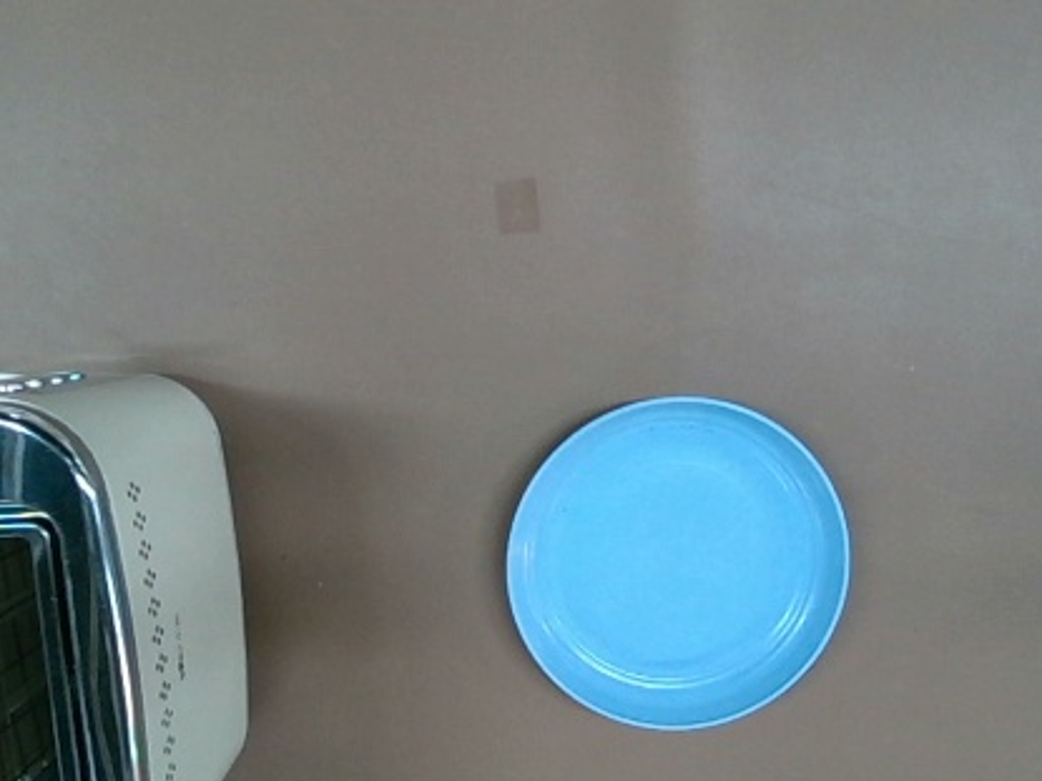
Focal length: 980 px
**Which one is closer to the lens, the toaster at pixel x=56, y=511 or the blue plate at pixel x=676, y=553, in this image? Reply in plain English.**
Going with the toaster.

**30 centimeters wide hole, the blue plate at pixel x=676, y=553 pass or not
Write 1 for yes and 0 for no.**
1

